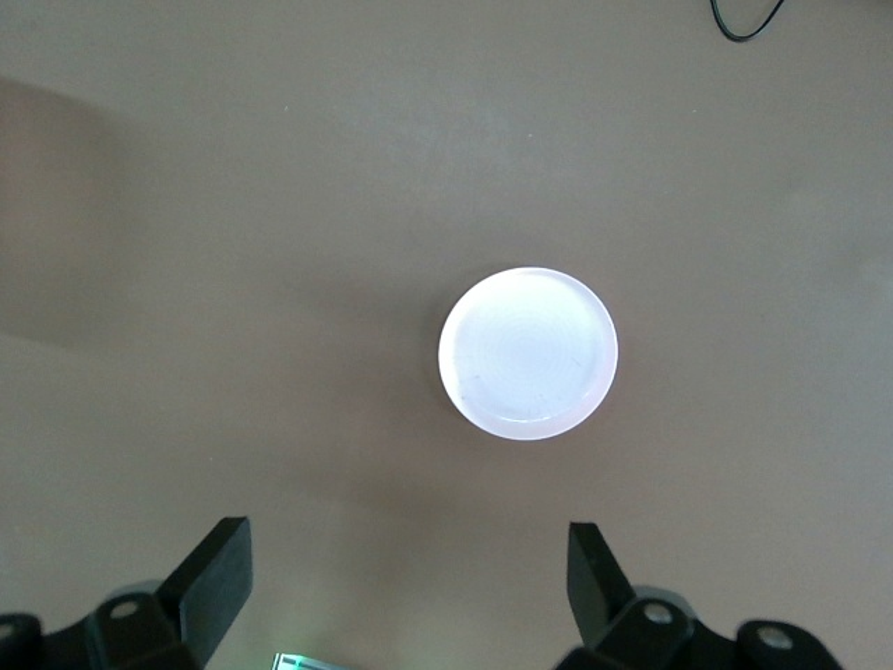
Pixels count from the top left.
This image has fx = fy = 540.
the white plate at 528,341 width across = 18.8 centimetres
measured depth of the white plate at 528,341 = 57.4 centimetres
